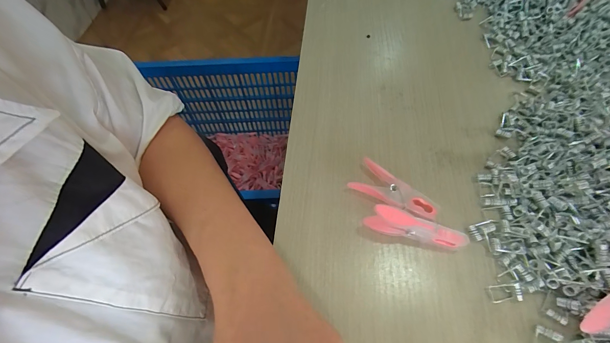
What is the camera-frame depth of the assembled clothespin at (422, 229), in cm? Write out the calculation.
Opposite edges: (373, 215), (465, 245)
Actual size across the line of sight ~ 7.8 cm
Size in pixels = sqrt((465 - 373)**2 + (245 - 215)**2) = 97 px
Focal length ~ 300 px
Distance from the camera = focal length * actual size / size in pixels = 300 * 7.8 / 97 = 24.1 cm
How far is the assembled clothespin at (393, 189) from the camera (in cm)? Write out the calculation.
Opposite edges: (348, 182), (435, 219)
Actual size across the line of sight ~ 8.5 cm
Size in pixels = sqrt((435 - 348)**2 + (219 - 182)**2) = 95 px
Distance from the camera = focal length * actual size / size in pixels = 300 * 8.5 / 95 = 26.8 cm
